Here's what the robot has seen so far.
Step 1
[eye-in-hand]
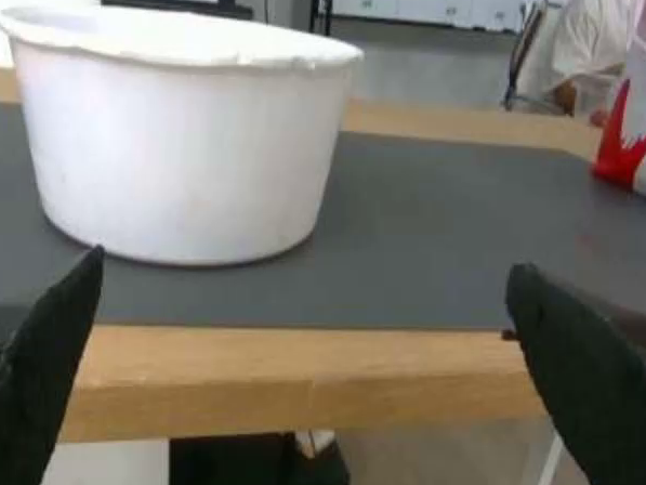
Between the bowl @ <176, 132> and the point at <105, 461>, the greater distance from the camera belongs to the point at <105, 461>.
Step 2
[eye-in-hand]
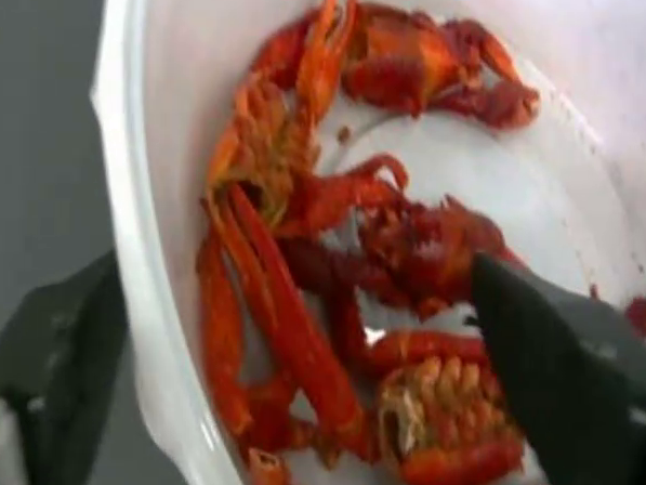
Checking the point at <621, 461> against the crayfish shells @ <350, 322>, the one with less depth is the point at <621, 461>.
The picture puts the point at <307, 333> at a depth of 6 inches.
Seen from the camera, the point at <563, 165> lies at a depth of 9 inches.
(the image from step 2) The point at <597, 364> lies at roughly 4 inches from the camera.
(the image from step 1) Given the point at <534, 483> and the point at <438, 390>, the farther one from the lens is the point at <534, 483>.
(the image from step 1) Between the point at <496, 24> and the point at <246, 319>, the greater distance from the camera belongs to the point at <496, 24>.
